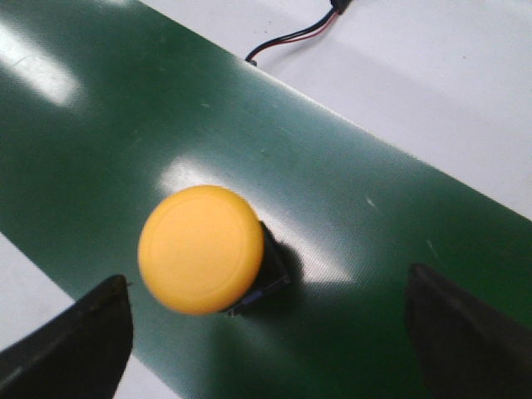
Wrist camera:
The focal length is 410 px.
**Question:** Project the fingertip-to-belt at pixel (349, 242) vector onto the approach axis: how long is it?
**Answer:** 6.9 cm along the approach axis.

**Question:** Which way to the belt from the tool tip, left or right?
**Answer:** Right, no doubt.

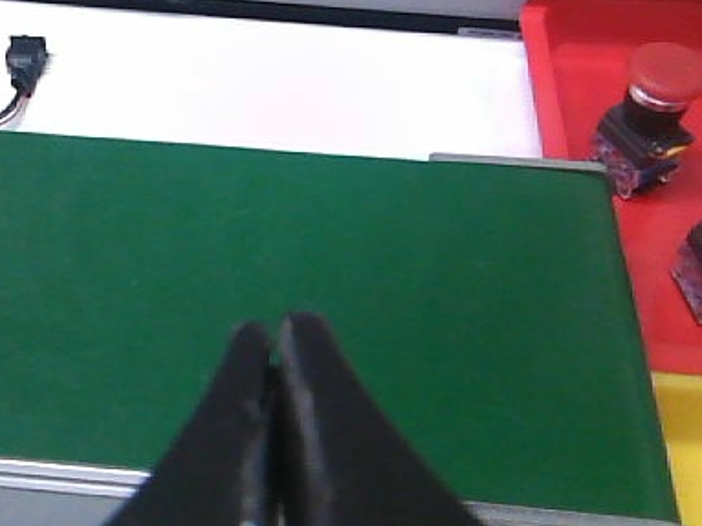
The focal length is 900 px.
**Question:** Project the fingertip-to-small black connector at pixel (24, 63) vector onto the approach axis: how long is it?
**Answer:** 40.3 cm along the approach axis.

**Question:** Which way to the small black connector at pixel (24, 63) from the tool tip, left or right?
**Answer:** Left, no doubt.

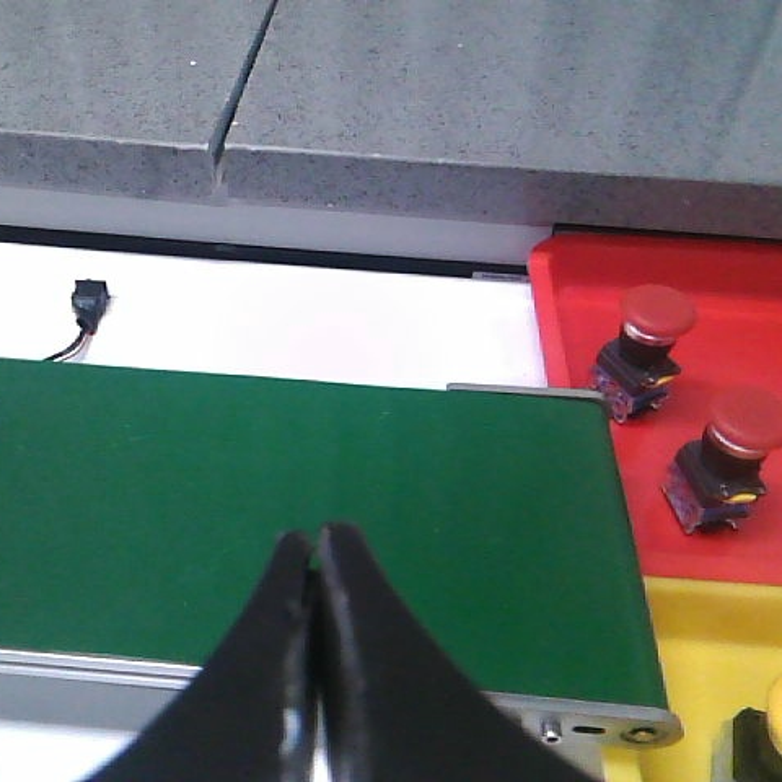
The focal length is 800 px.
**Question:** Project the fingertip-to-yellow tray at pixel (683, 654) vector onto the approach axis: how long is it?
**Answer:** 20.9 cm along the approach axis.

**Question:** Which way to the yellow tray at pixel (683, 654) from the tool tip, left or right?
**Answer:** Right, no doubt.

